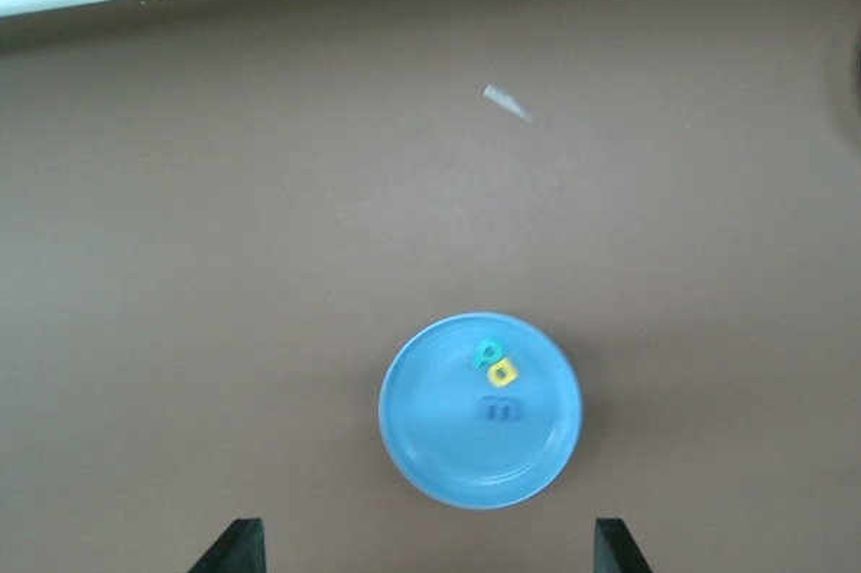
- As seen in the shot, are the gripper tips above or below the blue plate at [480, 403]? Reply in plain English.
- The gripper tips appear below the blue plate at [480, 403] in the shot.
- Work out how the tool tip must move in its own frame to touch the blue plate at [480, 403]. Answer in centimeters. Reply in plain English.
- Shift 2.3 cm to the right, 5.8 cm down and 39.8 cm forward.
